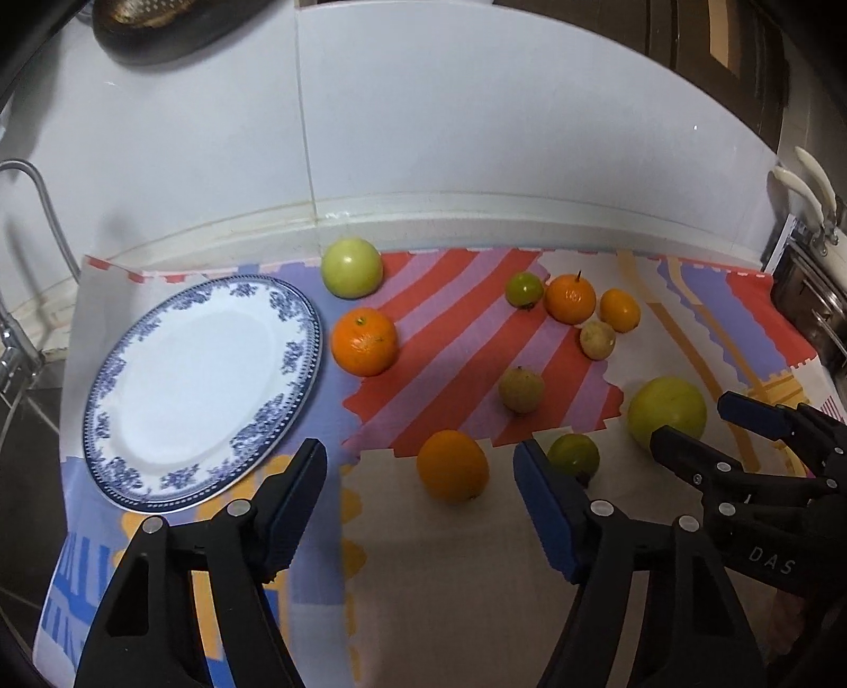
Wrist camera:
teleop here, will the green apple located at (x=351, y=263) fit between the pads at 20mm open?
a. Yes b. No
Answer:
b. No
Of the green apple located at (x=351, y=263) and the blue-rimmed plate located at (x=195, y=395), which is a longer way from the camera?
a. the green apple b. the blue-rimmed plate
Answer:
a. the green apple
Work out how far the blue-rimmed plate located at (x=195, y=395) is from the green apple located at (x=351, y=263).
a. 147mm b. 216mm
Answer:
a. 147mm
